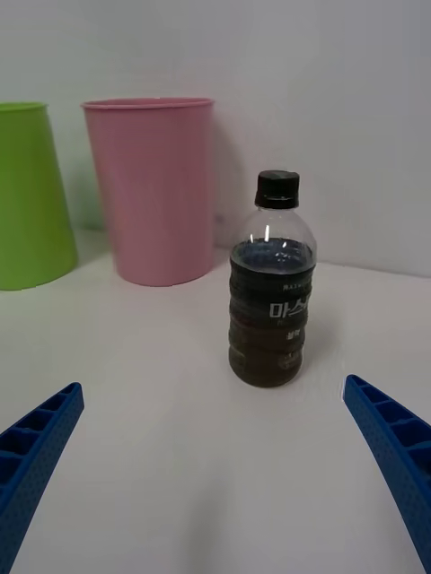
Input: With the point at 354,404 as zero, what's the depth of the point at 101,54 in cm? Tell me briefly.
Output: Close to 36.5 centimeters.
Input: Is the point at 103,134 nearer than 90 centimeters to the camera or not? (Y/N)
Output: Y
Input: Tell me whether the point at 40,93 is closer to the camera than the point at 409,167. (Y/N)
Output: N
